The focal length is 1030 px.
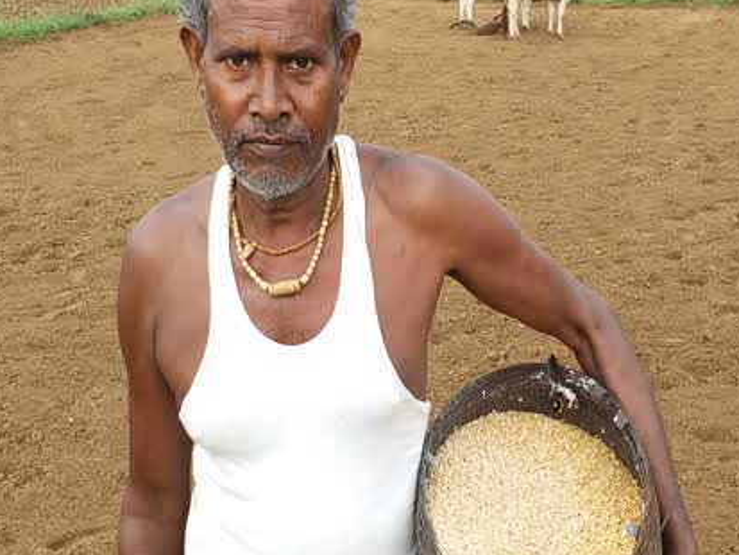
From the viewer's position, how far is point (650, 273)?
17.3 feet

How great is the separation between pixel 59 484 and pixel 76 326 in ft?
4.36

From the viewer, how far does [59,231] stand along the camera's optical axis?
6.14m

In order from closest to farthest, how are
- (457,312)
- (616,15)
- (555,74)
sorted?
(457,312)
(555,74)
(616,15)

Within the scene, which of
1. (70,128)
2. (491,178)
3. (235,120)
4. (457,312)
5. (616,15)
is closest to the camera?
(235,120)

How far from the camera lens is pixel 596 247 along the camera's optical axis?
18.5 ft

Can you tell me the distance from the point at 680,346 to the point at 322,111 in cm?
347

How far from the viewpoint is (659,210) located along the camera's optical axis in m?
6.15

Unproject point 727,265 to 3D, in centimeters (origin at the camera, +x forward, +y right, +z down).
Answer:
(530, 188, -6)

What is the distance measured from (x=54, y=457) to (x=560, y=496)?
2838 mm

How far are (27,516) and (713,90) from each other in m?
7.52

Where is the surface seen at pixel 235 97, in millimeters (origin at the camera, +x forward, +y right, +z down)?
(1403, -178, -241)

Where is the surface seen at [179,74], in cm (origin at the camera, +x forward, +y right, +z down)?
(1038, -186, -200)

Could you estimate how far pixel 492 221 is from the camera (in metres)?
1.48

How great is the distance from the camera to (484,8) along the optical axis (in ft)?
52.9

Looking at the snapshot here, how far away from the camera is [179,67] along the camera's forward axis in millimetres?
10572

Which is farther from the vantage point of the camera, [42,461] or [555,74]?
[555,74]

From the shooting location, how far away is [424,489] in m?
1.43

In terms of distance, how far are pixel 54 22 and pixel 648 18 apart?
304 inches

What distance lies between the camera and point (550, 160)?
729 cm

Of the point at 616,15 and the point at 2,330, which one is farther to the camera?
the point at 616,15

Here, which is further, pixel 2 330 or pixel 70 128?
pixel 70 128

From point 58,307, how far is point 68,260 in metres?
0.62
